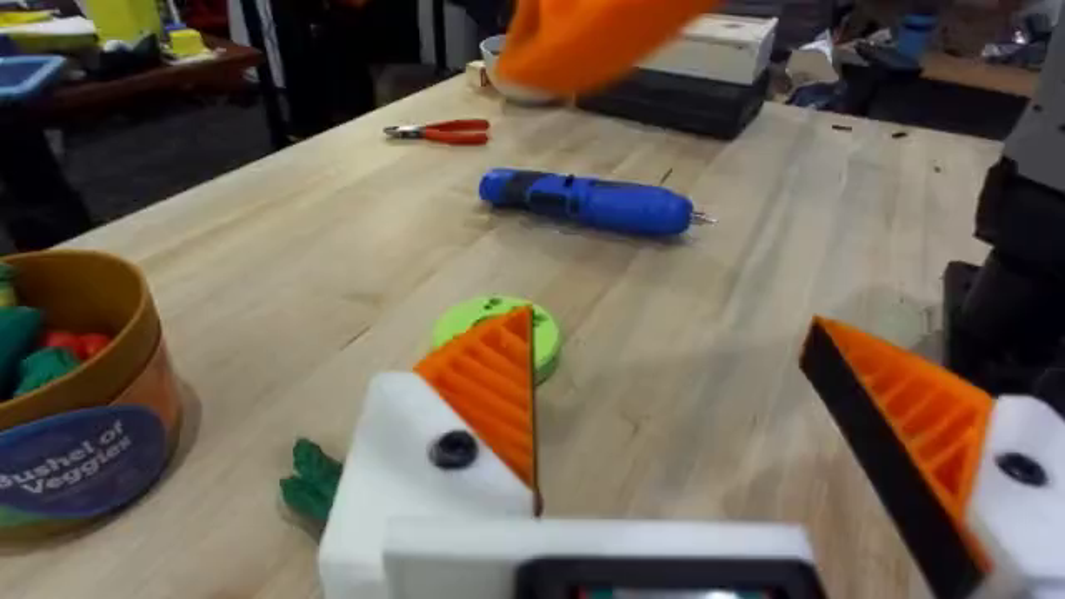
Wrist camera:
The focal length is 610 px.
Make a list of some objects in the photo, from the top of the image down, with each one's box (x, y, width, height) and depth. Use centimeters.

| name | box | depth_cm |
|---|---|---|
| red handled pliers | [384, 120, 105, 25] | 76.2 |
| blue electric screwdriver | [479, 168, 237, 68] | 55.2 |
| light green round disc | [433, 295, 128, 89] | 43.4 |
| red toy vegetable | [42, 329, 40, 29] | 33.2 |
| red toy vegetable | [78, 333, 33, 26] | 35.2 |
| green toy vegetable | [15, 348, 65, 48] | 29.5 |
| green toy vegetable | [280, 439, 63, 85] | 32.0 |

